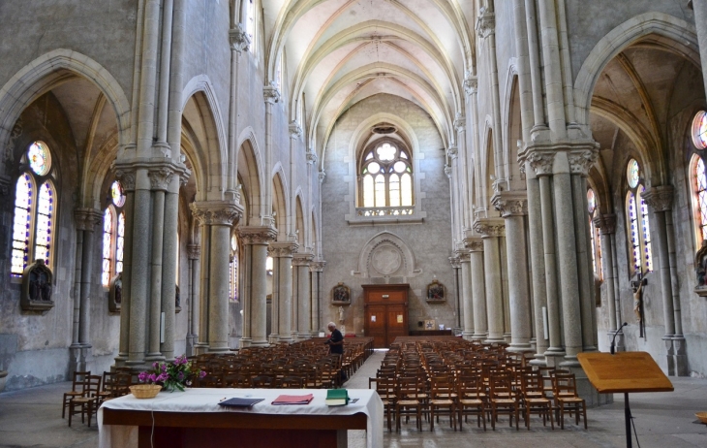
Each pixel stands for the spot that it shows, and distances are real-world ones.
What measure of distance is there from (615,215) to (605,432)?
686 inches

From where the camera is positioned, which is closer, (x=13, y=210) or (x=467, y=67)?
(x=13, y=210)

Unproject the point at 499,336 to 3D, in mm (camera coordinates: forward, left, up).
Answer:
(23250, -5532, -4246)

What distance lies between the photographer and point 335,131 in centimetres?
4206

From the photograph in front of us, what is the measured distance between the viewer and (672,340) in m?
19.1

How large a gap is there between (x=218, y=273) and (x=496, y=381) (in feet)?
35.8

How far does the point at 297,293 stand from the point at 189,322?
6.30m

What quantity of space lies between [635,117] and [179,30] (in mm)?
14816

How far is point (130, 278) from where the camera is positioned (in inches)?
547

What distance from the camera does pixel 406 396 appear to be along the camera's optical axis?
409 inches

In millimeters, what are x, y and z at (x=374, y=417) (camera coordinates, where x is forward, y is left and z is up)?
(6281, -214, -1981)

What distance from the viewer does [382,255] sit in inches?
1590

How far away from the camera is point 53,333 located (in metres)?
19.8

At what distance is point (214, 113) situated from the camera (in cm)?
1864

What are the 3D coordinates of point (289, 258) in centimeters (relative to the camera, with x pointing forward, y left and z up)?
(2964, 312, -166)

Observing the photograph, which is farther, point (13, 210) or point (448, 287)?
point (448, 287)

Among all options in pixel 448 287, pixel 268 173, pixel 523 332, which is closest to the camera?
pixel 523 332

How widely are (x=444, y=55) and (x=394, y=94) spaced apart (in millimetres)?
11144

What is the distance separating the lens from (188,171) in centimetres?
1527

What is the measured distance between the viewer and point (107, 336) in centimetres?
2294

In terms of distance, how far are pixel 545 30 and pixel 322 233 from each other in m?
28.4

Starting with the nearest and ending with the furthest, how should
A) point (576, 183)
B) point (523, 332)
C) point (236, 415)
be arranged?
point (236, 415), point (576, 183), point (523, 332)

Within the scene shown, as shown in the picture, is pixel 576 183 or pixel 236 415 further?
pixel 576 183
